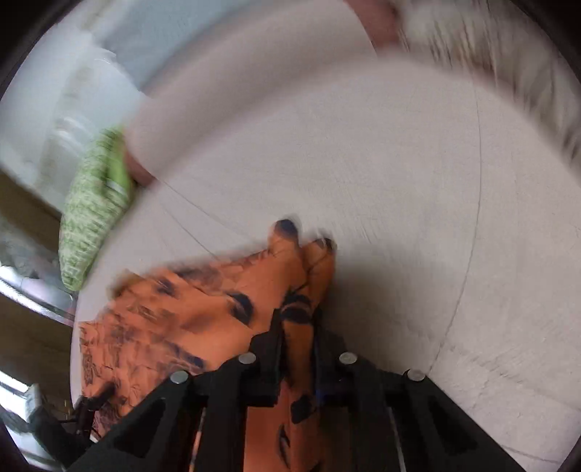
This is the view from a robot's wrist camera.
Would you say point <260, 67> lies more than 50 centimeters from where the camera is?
no
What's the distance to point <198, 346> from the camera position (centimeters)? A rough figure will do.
approx. 14 centimeters
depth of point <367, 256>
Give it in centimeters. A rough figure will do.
approx. 13 centimeters
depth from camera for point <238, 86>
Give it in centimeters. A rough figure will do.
approx. 34 centimeters
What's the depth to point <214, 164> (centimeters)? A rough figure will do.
approx. 33 centimeters
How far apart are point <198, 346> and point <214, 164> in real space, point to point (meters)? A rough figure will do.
approx. 0.29 meters
